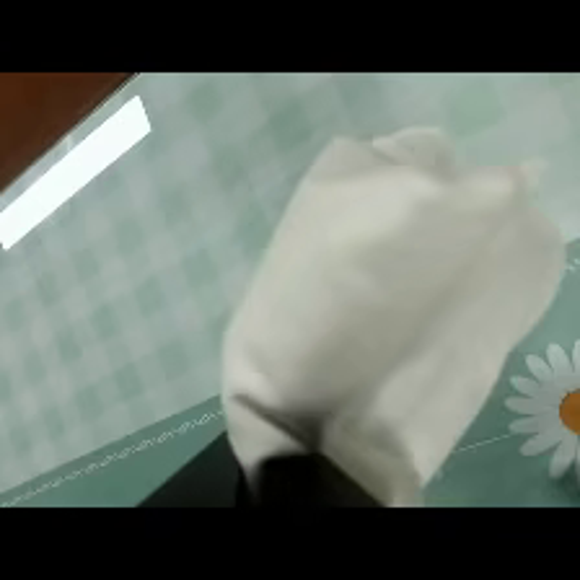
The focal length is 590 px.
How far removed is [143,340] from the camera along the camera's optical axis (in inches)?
27.82

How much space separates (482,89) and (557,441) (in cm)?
29.7

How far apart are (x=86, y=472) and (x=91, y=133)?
429 millimetres

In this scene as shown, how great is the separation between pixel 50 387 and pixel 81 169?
28.9 centimetres

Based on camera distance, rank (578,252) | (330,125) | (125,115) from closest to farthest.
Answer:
(578,252) → (330,125) → (125,115)

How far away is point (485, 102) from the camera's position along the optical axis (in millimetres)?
500

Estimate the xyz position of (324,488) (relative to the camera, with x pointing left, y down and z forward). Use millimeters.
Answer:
(-17, 39, 142)

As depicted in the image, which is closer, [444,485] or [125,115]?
[444,485]

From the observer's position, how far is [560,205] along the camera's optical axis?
0.47 meters

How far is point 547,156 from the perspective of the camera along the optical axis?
1.558ft

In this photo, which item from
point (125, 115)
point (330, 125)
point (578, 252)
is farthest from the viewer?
point (125, 115)

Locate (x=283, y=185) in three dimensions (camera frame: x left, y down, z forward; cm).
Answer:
(-3.2, -14.0, 60.1)

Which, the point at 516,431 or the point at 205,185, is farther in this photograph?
the point at 205,185

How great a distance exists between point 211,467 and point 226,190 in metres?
0.52

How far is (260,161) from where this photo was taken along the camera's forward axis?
0.61m

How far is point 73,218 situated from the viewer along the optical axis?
0.76 m

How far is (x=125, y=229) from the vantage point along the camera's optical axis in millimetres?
714

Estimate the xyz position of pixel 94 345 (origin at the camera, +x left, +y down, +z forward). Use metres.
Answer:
(0.199, 0.028, 0.751)

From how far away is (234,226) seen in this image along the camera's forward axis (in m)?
0.63

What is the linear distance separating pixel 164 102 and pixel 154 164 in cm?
7.0

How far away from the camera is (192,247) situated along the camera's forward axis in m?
0.66

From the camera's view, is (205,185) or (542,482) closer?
(542,482)
